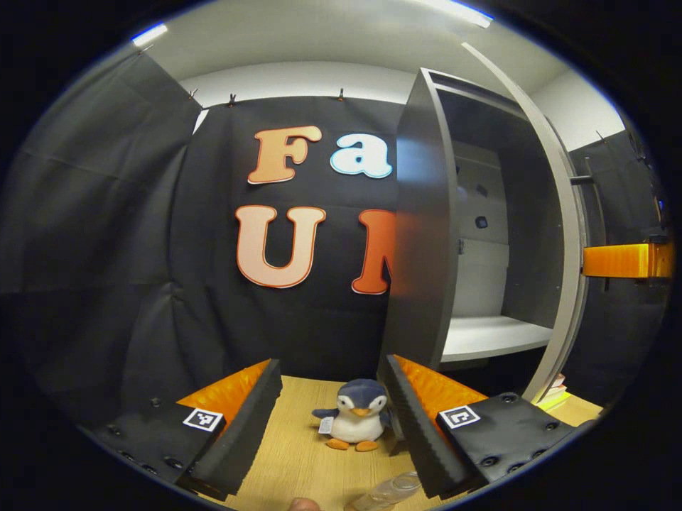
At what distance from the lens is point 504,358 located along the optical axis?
465 mm

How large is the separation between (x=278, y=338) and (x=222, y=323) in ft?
0.770

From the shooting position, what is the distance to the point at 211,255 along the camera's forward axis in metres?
0.743

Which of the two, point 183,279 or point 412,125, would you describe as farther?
point 183,279

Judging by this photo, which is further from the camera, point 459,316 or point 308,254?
point 308,254

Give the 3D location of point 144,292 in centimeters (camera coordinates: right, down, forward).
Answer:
(-66.4, 14.0, 54.8)

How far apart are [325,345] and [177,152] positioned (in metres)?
1.039

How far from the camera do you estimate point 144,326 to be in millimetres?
521

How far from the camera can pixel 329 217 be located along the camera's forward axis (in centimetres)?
73.5

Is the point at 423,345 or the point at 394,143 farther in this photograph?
the point at 394,143

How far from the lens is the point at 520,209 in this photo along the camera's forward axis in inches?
19.62

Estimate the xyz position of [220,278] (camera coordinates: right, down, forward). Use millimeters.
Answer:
(-435, 95, 737)

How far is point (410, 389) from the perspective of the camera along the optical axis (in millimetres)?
98

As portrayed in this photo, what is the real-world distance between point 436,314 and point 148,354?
88.3 centimetres

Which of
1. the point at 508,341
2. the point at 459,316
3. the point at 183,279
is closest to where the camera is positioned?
the point at 508,341

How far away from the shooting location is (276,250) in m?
0.731

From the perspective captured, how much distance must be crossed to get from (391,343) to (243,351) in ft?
1.793

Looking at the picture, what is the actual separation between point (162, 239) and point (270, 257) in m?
0.435

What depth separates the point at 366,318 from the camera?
2.313ft

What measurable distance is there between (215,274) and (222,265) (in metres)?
0.048

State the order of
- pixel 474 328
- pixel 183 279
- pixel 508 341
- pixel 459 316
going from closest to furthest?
1. pixel 508 341
2. pixel 474 328
3. pixel 459 316
4. pixel 183 279

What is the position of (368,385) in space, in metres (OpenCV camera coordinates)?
(0.054, 0.272, 0.356)

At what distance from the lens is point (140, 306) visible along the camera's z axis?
1.707 feet
